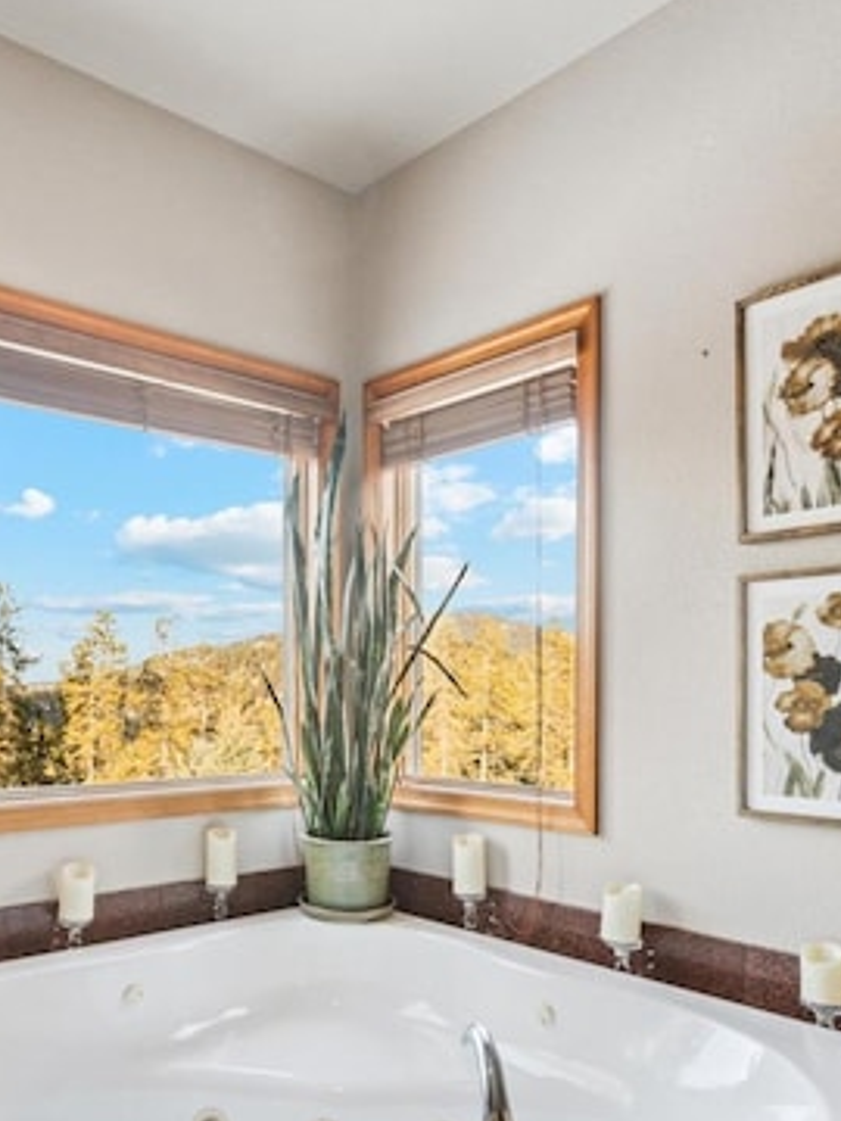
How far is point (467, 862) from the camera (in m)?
2.393
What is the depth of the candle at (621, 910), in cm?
204.1
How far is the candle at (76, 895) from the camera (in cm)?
222.1
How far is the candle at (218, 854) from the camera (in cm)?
247.1
